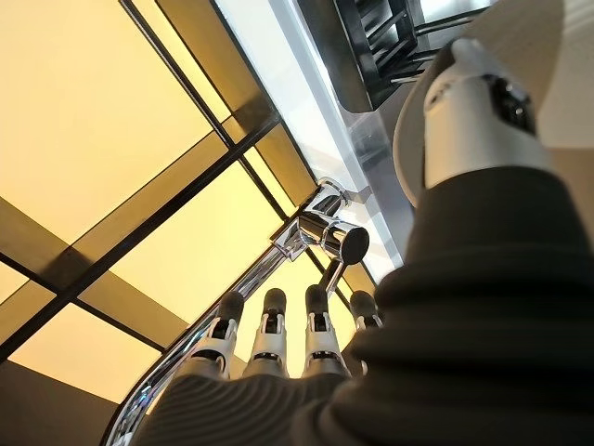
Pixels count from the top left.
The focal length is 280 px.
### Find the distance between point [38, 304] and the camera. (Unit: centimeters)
About 27cm from the camera.

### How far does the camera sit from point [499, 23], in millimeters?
Looks like 150mm.

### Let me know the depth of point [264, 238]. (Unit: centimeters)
I'd say 39cm.

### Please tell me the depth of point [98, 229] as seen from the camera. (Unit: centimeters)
30cm or so.

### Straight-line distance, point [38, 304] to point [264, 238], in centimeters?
Best guess: 25cm.

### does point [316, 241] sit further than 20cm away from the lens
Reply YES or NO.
YES

